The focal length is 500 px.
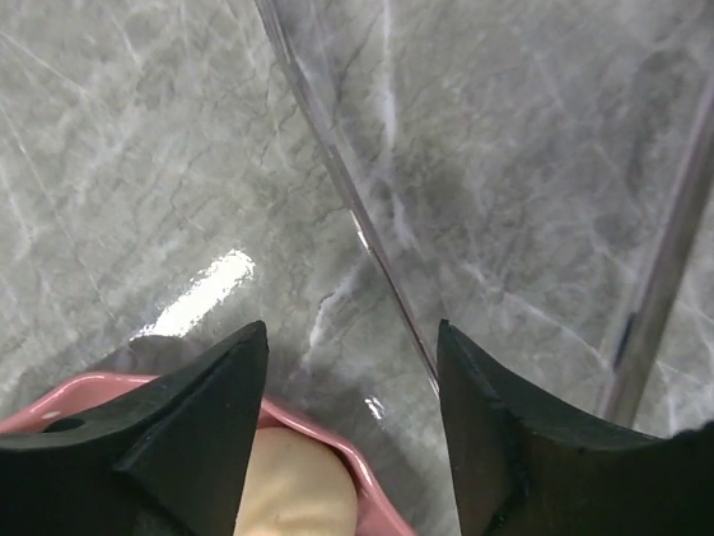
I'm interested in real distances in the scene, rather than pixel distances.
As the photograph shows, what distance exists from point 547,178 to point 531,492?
0.14 m

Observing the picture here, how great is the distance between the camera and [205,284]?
0.20 meters

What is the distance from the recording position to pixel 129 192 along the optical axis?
0.19 m

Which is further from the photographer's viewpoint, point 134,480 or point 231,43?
point 231,43

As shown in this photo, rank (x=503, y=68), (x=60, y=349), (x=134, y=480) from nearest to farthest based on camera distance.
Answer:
(x=134, y=480)
(x=503, y=68)
(x=60, y=349)

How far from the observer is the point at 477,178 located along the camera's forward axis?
0.609 feet

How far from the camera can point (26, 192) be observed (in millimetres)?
192

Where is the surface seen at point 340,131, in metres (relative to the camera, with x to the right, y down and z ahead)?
(-0.006, -0.050, 0.185)

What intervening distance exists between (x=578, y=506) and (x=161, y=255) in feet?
0.57

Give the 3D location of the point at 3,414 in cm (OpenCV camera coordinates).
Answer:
(-14.5, 6.0, 20.5)

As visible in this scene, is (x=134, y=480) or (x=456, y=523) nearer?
(x=134, y=480)

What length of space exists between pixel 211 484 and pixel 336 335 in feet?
0.33

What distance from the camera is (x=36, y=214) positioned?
0.19 metres

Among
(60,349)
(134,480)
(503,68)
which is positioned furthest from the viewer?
(60,349)

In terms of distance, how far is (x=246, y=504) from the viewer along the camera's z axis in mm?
162

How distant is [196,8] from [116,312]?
0.12m

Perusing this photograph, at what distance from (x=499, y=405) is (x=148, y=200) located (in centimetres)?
15.6

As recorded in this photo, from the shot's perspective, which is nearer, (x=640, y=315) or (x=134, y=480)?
(x=134, y=480)

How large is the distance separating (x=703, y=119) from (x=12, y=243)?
265 millimetres

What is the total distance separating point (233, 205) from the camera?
19.0 cm

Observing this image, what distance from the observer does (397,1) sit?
0.18m

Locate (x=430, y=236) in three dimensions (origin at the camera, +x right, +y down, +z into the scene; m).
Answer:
(0.028, -0.012, 0.189)

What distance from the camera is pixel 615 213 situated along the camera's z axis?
0.19 m
